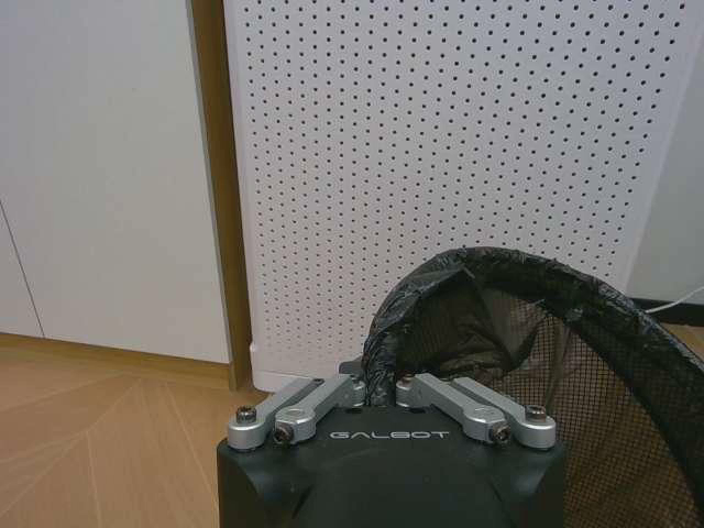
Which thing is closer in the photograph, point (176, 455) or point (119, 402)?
point (176, 455)

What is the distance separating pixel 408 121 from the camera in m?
0.526

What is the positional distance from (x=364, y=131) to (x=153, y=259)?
41.8 centimetres

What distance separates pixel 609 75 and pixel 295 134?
368mm

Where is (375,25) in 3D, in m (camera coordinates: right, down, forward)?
(0.025, -0.279, 0.492)

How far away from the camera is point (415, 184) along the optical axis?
0.555 metres

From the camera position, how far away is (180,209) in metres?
0.667

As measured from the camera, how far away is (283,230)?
614 mm

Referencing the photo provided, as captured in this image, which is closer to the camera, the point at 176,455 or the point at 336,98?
the point at 336,98

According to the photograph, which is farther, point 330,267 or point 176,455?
point 176,455

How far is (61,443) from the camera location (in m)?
0.710

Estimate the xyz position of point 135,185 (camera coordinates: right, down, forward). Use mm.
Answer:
(-338, -131, 671)

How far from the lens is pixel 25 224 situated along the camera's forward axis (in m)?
0.762

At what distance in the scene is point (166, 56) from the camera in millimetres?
581

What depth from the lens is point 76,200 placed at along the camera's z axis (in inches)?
27.99

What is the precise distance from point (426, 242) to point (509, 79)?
0.217 metres

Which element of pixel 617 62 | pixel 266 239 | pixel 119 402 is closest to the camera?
pixel 617 62

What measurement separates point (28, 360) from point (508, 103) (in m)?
1.037

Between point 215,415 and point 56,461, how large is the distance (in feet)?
0.798

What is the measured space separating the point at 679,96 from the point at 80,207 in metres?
0.853

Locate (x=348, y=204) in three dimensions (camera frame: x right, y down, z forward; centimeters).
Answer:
(-0.7, -8.8, 58.1)

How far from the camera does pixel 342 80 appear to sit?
0.522 metres

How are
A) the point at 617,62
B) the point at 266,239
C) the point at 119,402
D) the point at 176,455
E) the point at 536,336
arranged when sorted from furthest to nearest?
the point at 119,402 > the point at 176,455 > the point at 266,239 > the point at 617,62 > the point at 536,336
